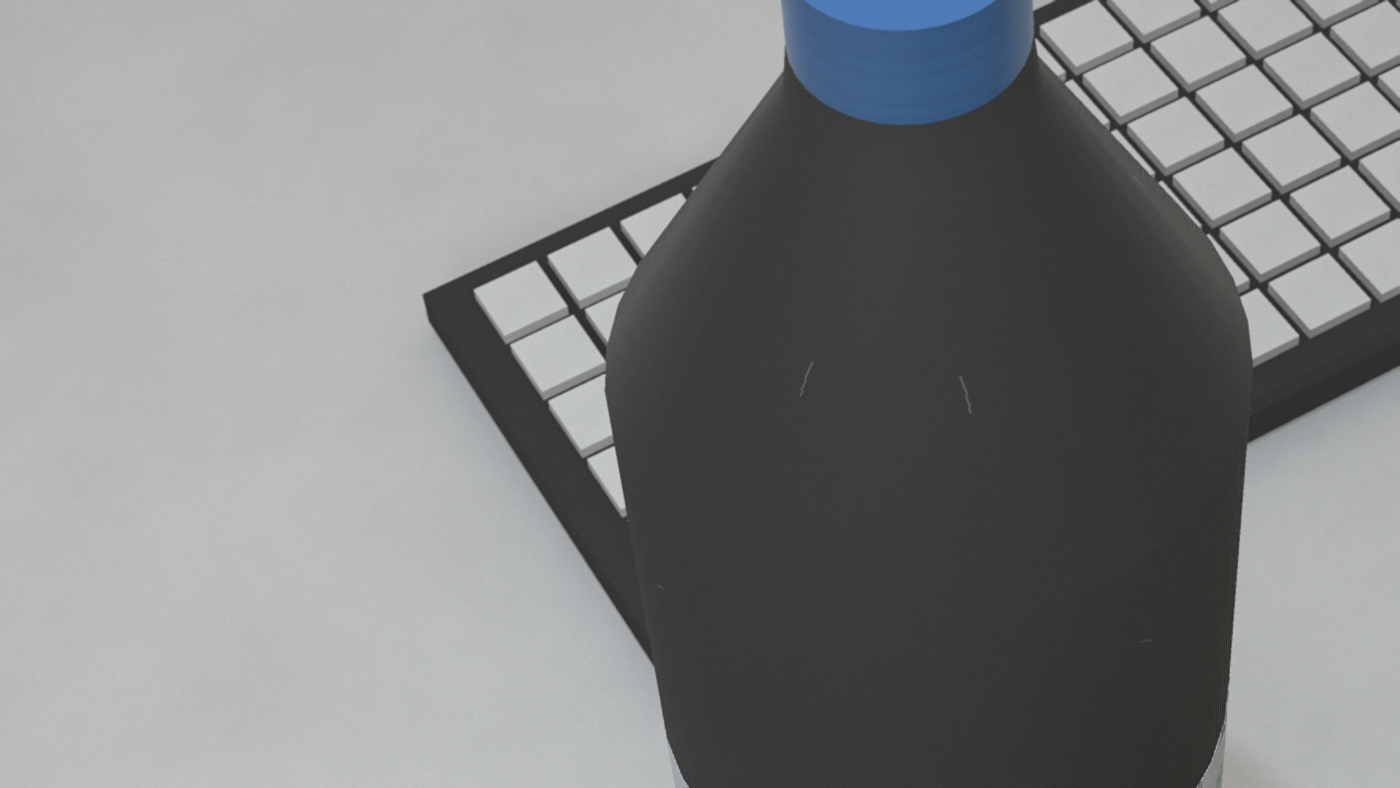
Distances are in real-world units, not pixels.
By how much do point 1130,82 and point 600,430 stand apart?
0.156 metres

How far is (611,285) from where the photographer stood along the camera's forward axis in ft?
2.413

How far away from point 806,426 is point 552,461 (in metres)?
0.307

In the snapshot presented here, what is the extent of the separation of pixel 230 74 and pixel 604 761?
0.228 m

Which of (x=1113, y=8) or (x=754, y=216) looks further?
(x=1113, y=8)

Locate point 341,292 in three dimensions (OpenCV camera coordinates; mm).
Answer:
(-85, -24, 764)

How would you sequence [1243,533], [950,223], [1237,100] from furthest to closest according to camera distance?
[1237,100] → [1243,533] → [950,223]

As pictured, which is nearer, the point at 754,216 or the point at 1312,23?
the point at 754,216

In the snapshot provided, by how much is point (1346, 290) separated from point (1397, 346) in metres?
0.017

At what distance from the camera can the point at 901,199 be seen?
39.0 cm

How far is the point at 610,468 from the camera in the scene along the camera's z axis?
703 millimetres

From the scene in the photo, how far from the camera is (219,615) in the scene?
0.709 meters

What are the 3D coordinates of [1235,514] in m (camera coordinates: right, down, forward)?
(0.073, 0.017, 0.443)

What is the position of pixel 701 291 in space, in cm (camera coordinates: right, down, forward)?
(0.0, -1.3, 41.5)

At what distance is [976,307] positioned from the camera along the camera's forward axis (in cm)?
39.6

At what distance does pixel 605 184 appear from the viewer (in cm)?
77.8

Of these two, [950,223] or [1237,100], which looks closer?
[950,223]

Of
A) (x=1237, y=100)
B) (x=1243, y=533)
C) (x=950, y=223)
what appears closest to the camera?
(x=950, y=223)

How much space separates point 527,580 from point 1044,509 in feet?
1.022

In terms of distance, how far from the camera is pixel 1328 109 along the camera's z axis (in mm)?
749

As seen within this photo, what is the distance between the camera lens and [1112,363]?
0.407 m

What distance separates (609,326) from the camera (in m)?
0.728

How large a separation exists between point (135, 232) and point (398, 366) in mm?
81
